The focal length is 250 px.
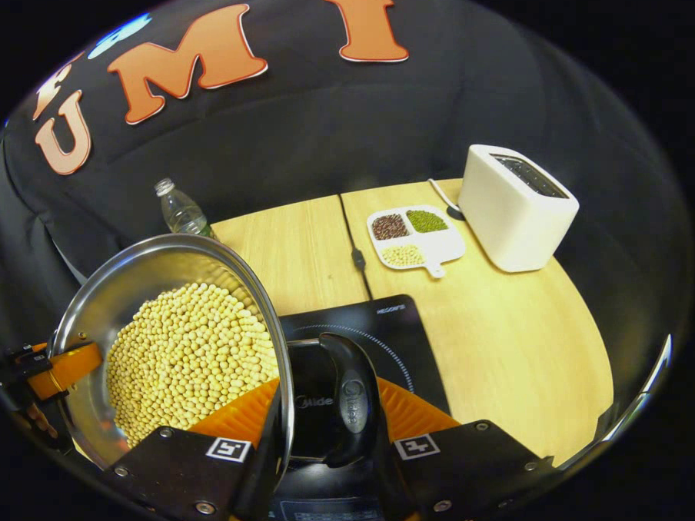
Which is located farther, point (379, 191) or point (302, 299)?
point (379, 191)

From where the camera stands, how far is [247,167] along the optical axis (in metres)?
0.517

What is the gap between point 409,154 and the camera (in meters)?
0.572

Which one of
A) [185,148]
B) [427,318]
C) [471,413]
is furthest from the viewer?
[185,148]

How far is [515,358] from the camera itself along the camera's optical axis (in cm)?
20.6

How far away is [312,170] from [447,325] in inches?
19.77

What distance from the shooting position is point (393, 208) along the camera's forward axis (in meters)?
0.394

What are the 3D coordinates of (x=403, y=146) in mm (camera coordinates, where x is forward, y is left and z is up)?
(553, -149, 328)

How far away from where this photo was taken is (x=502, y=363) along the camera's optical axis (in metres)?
0.206

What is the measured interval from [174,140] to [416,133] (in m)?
0.582

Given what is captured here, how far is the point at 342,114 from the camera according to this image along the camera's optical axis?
0.462m

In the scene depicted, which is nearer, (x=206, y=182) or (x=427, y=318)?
(x=427, y=318)

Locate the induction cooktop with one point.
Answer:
[398, 326]

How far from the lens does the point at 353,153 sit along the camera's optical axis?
549 millimetres

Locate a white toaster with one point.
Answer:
(516, 207)

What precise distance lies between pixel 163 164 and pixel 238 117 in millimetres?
231

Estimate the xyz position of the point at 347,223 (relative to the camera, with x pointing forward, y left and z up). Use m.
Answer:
(0.375, 0.000, 0.064)

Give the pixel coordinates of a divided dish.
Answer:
[413, 238]

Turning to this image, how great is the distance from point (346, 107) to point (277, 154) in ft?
0.666

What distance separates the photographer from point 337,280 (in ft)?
0.964
